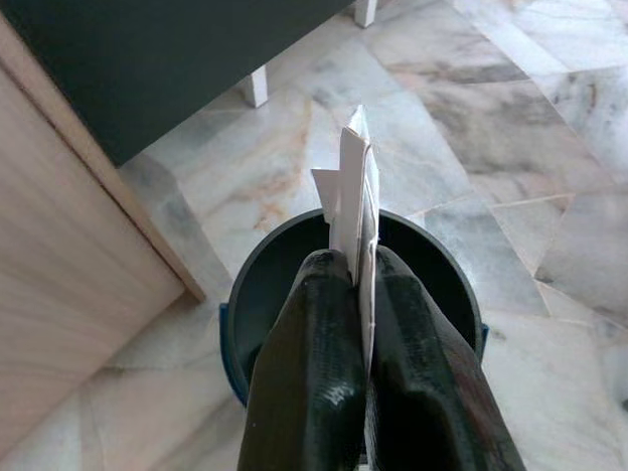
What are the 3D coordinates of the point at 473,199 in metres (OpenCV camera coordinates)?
(0.330, -0.074, 0.841)

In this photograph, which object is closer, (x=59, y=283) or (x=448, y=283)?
(x=59, y=283)

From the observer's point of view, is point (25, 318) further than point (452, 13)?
No

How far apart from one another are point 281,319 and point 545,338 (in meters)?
0.797

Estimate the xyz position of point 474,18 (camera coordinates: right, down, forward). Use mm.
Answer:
(431, -583, 1084)

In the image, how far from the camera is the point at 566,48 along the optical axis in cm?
106.2

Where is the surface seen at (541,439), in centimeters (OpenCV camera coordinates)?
(36.3, 32.5, 64.4)

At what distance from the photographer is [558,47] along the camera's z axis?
1.062 m

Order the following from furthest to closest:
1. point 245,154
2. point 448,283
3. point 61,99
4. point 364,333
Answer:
point 245,154, point 448,283, point 61,99, point 364,333

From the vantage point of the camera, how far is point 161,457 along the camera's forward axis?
610 millimetres

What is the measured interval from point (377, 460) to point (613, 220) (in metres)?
1.003

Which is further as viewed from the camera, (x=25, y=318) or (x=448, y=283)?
(x=448, y=283)

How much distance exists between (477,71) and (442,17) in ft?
0.663

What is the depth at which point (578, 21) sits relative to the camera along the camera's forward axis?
1.112 m

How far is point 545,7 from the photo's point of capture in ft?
3.700

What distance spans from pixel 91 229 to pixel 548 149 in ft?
3.065

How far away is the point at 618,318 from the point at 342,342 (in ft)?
2.975

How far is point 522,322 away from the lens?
28.90 inches

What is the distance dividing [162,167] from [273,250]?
0.464m

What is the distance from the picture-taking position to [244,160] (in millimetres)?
848

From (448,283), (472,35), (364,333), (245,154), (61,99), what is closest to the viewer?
(364,333)

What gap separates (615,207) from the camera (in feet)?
2.836

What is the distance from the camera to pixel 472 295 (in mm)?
448
